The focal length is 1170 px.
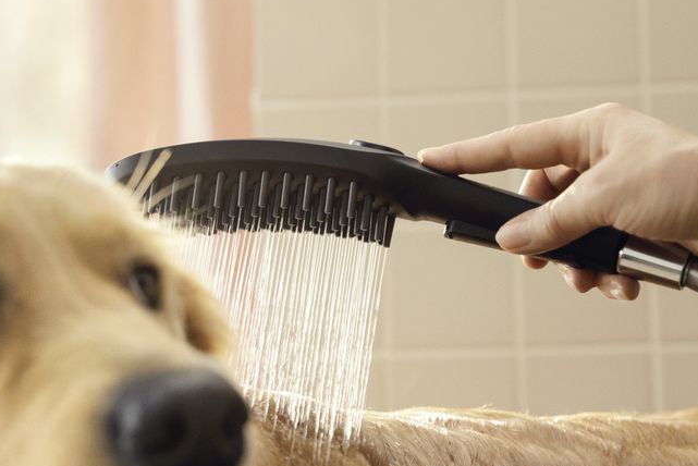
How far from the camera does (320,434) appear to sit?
2.85 ft

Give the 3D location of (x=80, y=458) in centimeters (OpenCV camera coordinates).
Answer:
(-14, 12, 62)

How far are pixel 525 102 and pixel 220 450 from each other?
1395 mm

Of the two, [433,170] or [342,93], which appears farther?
[342,93]

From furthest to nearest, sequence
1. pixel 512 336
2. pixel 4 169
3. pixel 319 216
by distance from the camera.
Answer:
pixel 512 336, pixel 319 216, pixel 4 169

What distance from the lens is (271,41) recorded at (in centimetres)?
198

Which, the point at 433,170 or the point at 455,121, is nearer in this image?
the point at 433,170

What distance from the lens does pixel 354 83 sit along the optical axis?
6.43ft

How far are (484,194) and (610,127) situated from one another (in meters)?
0.12

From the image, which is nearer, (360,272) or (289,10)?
(360,272)

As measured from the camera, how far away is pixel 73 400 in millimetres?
625

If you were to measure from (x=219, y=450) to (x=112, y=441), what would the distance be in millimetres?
58

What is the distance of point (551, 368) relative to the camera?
1894 mm

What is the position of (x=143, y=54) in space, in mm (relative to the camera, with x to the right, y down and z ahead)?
(-371, -321, 2099)

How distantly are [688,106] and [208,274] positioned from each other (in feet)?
3.86

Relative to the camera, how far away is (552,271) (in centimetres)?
190

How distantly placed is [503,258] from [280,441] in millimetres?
1115

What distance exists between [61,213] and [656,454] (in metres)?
0.56

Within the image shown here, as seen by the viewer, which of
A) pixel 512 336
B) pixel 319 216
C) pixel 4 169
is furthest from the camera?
pixel 512 336

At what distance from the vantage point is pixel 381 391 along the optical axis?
190 centimetres

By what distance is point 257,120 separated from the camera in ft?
6.47

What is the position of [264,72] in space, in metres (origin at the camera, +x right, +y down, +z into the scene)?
(-0.14, -0.27, 1.97)

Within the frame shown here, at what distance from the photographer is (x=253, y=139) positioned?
0.92 metres
